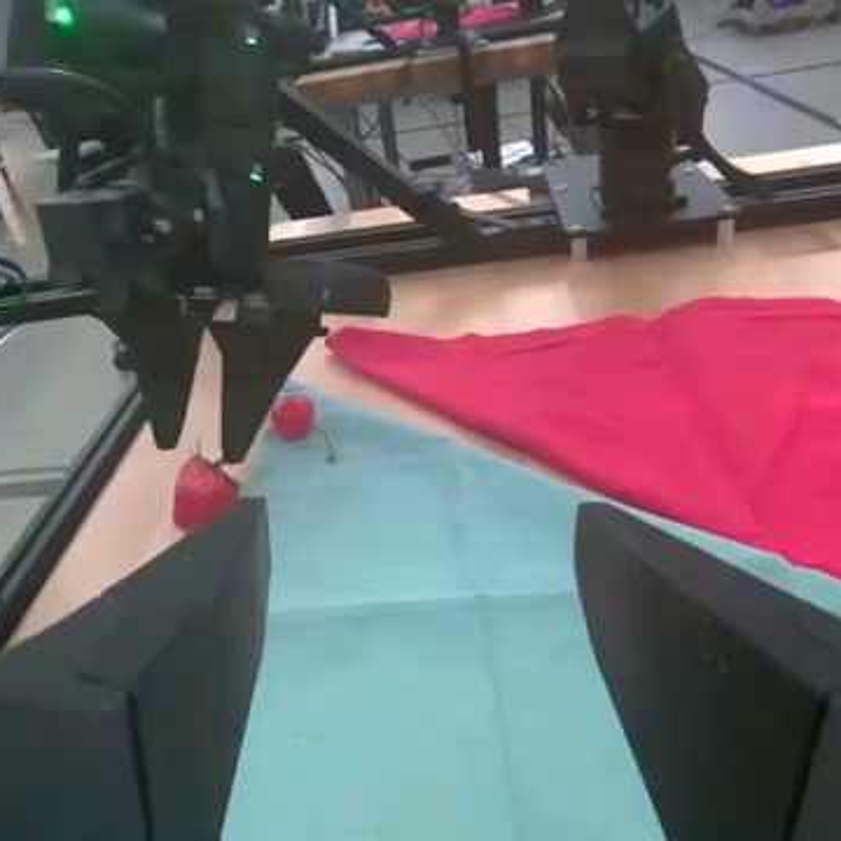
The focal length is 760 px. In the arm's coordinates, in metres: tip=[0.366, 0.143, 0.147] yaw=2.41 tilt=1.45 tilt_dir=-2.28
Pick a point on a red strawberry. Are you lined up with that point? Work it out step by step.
Red strawberry: pixel (204, 487)
Going straight down, the gripper lands: below the picture
Gap right in the picture ~ -0.112 m
Gap up in the picture ~ 0.225 m
Picture right, in the arm's axes = (cos(yaw), sin(yaw)) = (cos(2.41), sin(2.41)) = (-0.744, 0.668)
Picture up, in the arm's axes = (-sin(yaw), cos(yaw)) = (-0.668, -0.744)
Move = gap right * picture right + gap up * picture up = -0.112 * (-0.744, 0.668) + 0.225 * (-0.668, -0.744) = (-0.067, -0.242) m
Target = tip + move = (0.366, 0.143) + (-0.067, -0.242) = (0.299, -0.099) m
Length of the move = sqrt((-0.067)**2 + (-0.242)**2) = 0.251 m
Lined up (within 0.02 m)? 0.251 >= 0.02, so no
